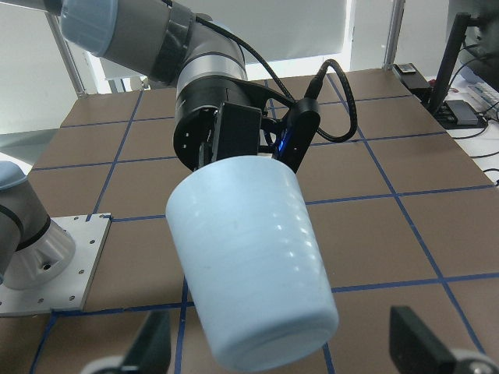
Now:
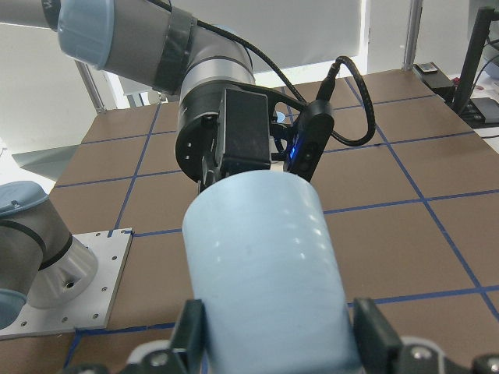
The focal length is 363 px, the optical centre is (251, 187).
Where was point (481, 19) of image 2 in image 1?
[458, 24]
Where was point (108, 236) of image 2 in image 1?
[86, 220]
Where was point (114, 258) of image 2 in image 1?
[92, 242]
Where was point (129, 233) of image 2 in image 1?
[107, 218]
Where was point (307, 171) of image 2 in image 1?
moved
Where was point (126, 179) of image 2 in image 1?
[106, 164]
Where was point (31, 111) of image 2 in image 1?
[8, 91]
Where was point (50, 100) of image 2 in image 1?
[28, 81]
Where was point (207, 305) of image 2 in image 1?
moved
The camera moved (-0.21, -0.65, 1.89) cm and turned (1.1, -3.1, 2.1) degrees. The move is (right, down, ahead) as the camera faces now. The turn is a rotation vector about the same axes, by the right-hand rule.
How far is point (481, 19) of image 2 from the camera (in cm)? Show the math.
In image 1: (458, 24)
Lens distortion: small
Without the rotation = (458, 24) rotated by (-1.1, 3.1, -2.1) degrees = (477, 19)
Shift in x = 477 − 481 = -4 px, too small to triangulate
Depth ≈ 101.2 cm
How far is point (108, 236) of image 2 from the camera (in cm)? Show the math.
In image 1: (86, 220)
Lens distortion: small
Without the rotation = (86, 220) rotated by (-1.1, 3.1, -2.1) degrees = (110, 232)
Shift in y = 232 − 236 = -4 px, too small to triangulate
Depth ≈ 83.8 cm
